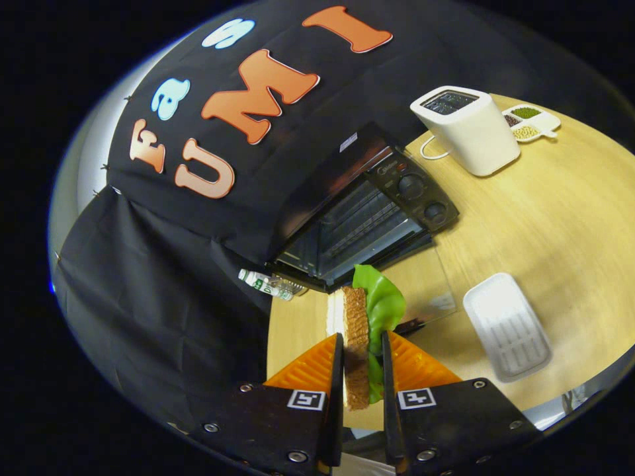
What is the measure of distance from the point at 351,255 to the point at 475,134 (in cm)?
35.9

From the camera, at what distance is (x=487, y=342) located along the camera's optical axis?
0.565 ft

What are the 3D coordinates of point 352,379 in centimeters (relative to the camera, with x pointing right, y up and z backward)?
(1.8, -10.4, -11.0)

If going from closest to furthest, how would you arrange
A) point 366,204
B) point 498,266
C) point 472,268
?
point 498,266
point 472,268
point 366,204

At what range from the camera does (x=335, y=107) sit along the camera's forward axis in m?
0.538

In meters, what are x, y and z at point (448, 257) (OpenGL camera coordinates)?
(0.209, -0.035, -0.302)

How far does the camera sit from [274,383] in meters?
0.077

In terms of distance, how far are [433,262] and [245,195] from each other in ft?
2.546

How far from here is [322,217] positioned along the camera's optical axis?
31.2cm

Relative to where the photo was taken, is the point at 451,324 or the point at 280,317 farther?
the point at 280,317

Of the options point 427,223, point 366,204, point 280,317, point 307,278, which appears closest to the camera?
point 427,223

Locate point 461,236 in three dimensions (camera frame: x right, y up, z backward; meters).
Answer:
(0.234, 0.005, -0.299)

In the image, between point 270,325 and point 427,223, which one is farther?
point 270,325

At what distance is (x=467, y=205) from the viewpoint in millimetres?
317

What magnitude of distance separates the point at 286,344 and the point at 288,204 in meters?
0.437

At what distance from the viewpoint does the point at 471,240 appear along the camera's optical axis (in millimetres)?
279

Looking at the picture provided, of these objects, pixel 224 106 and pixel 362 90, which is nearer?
pixel 362 90

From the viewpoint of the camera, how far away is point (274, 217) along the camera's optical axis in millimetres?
943

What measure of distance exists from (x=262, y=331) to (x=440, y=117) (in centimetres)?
117.4

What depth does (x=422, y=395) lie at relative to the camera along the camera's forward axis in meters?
0.052

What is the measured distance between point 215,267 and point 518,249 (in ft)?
3.993

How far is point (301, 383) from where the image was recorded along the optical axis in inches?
3.06

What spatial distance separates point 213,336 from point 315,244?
82.3cm
